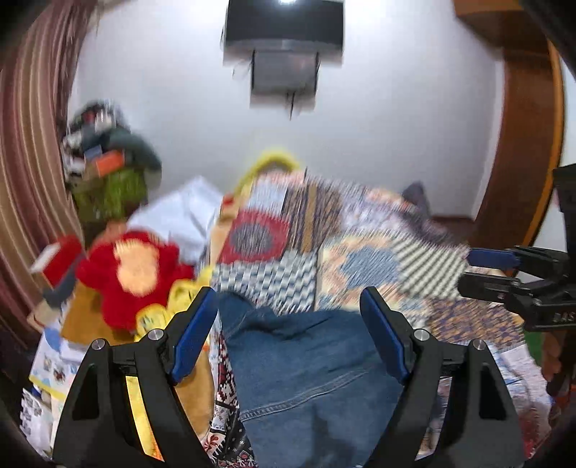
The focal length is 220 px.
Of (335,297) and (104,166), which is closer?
(335,297)

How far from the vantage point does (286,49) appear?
1.006m

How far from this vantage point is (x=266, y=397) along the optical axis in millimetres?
227

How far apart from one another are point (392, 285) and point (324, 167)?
127.3 cm

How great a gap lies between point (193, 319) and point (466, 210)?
2.614m

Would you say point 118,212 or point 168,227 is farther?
point 118,212

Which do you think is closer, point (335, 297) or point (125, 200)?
point (335, 297)

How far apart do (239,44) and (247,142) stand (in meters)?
0.694

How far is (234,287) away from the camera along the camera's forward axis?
0.415 metres

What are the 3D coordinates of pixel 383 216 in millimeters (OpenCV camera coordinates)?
(327, -55, 714)

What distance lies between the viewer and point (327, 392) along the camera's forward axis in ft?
0.719

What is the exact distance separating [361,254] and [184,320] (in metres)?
0.461

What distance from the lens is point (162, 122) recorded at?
1242 mm

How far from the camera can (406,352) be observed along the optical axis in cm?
6.4

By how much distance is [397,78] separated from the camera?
3.780 ft

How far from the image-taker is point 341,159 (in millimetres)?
1507

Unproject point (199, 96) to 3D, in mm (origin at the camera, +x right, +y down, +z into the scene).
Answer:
(-584, -901, 1188)

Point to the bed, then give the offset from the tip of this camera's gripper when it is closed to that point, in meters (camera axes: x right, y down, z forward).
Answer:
(389, 259), offset (0.228, 0.027, 0.329)
